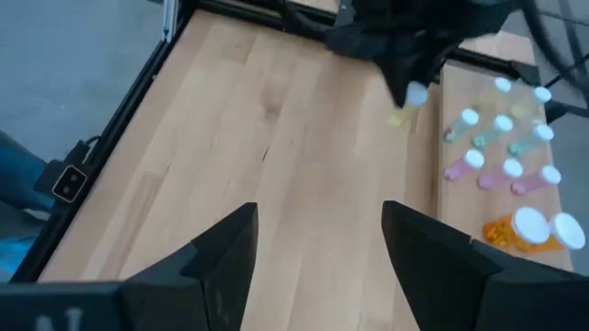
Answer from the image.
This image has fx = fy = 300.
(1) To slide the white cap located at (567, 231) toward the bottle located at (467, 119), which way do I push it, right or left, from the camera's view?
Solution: Left
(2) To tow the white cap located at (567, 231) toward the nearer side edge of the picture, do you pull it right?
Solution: Yes
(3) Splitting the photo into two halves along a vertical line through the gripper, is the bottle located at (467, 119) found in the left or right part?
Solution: Right
